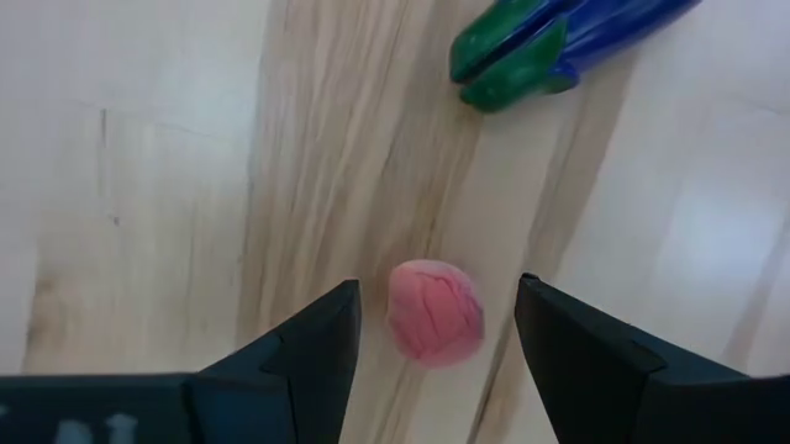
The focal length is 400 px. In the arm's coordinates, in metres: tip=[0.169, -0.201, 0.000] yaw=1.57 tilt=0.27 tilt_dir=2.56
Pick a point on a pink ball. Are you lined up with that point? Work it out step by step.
Pink ball: at (435, 313)
Spot straight below the gripper: (433, 293)
Offset right in the picture ≈ 0.000 m
Offset up in the picture ≈ -0.006 m
Picture right, in the arm's axes = (cos(yaw), sin(yaw)) = (cos(1.57), sin(1.57)) = (0.001, 1.000)
Picture up, in the arm's axes = (-sin(yaw), cos(yaw)) = (-1.000, 0.001)
Move = offset right × picture right + offset up × picture up = 0.000 × (0.001, 1.000) + (-0.006) × (-1.000, 0.001) = (0.006, 0.000) m
Target = tip + move = (0.169, -0.201) + (0.006, 0.000) = (0.175, -0.201) m
Distance to move = √(0.006² + 0.000²) = 0.006 m
Lined up (within 0.02 m)? 0.006 < 0.02, so yes
